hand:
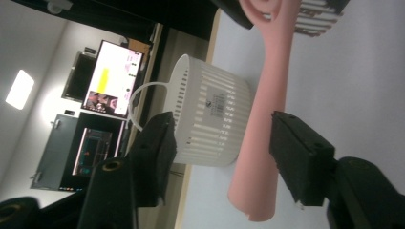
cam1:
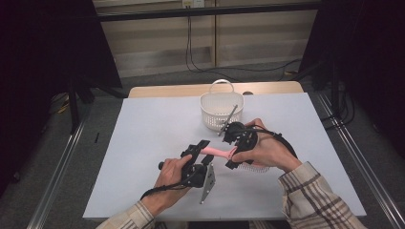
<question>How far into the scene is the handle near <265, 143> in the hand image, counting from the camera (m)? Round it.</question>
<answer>0.10</answer>
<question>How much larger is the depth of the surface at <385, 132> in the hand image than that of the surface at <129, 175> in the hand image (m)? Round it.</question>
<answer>0.07</answer>
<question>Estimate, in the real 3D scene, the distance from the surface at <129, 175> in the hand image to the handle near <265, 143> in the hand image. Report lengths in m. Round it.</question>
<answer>0.07</answer>
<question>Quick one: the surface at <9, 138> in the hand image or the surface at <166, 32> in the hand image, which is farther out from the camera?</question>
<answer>surface at <9, 138> in the hand image</answer>
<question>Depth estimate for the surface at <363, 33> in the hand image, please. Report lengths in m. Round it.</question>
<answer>0.17</answer>
